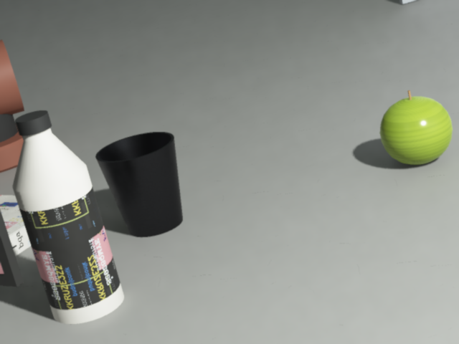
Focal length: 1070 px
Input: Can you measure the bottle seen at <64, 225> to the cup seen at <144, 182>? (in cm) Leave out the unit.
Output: 17.6
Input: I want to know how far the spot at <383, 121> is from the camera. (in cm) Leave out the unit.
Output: 115.0
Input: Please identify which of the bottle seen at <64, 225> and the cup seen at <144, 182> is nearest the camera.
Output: bottle
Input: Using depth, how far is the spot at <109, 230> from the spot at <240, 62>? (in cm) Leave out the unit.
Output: 65.6
